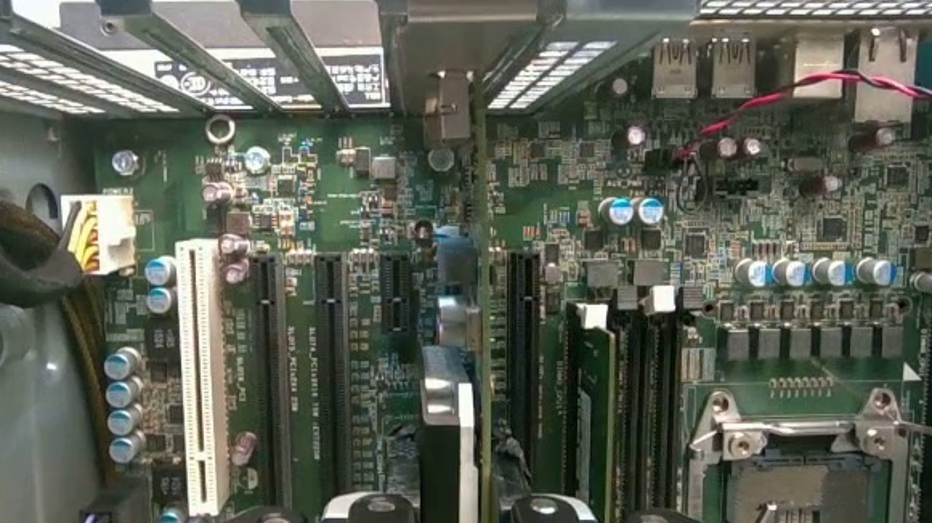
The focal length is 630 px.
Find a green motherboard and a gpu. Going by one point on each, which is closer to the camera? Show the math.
Green motherboard: pixel (677, 271), depth ~ 20.6 cm
Gpu: pixel (448, 470), depth ~ 13.6 cm
Comparison: 13.6 < 20.6
Closer: gpu
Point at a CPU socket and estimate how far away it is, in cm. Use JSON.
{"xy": [790, 464], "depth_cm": 21.0}
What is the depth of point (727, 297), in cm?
20.8
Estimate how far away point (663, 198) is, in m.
0.204
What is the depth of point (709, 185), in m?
0.203
